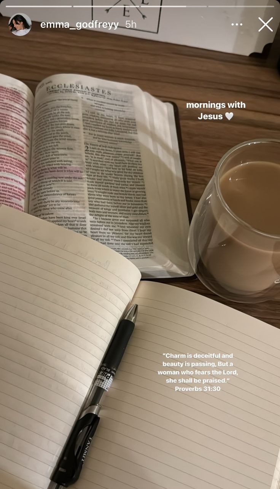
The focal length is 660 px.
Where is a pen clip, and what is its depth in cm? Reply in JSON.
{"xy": [75, 451], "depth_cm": 39.5}
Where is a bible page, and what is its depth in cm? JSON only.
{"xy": [110, 171], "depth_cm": 50.9}
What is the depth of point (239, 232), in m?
0.41
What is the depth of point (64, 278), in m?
0.43
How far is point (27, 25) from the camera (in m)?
0.60
